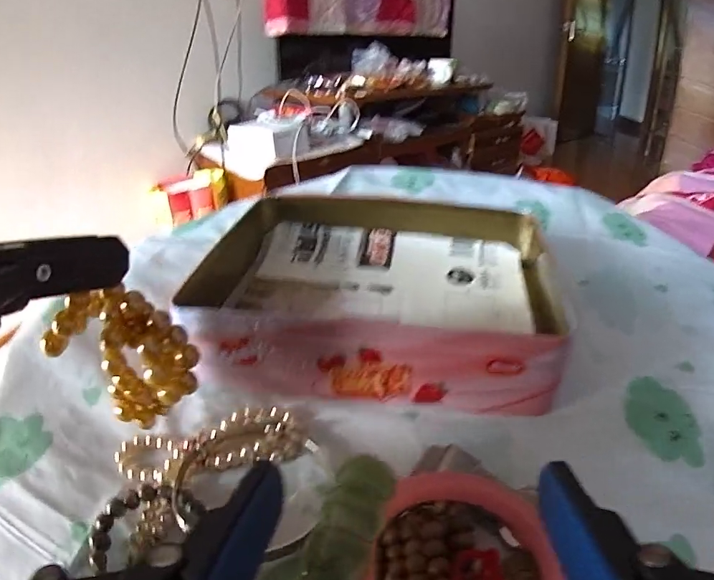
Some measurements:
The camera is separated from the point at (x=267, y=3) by 1214 millimeters.
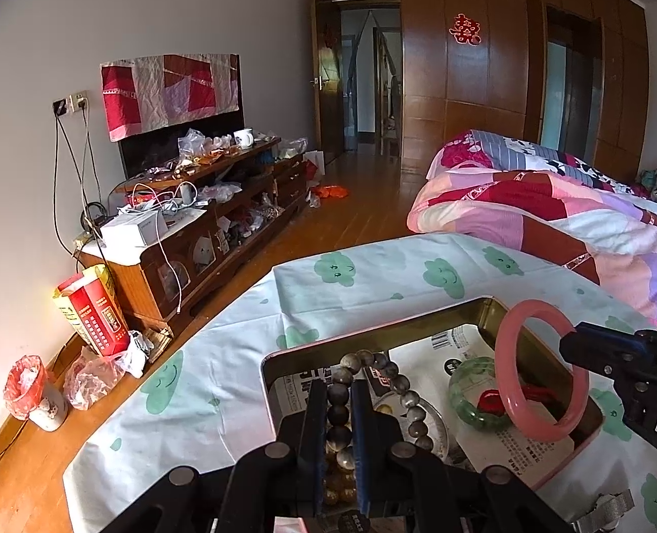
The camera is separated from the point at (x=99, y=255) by 951 millimeters.
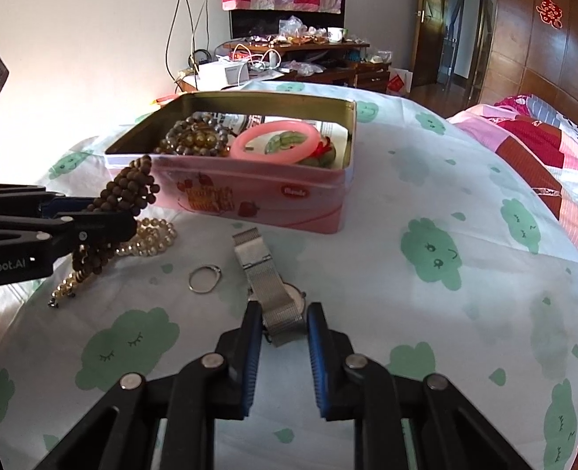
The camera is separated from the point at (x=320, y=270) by 160 millimeters.
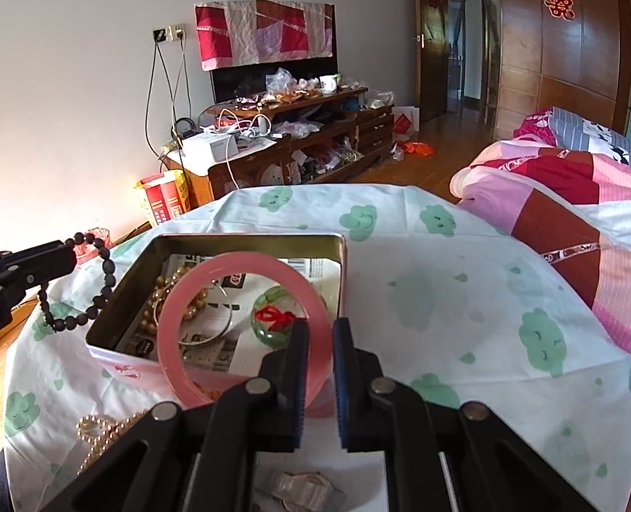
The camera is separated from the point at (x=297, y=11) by 1297 millimeters.
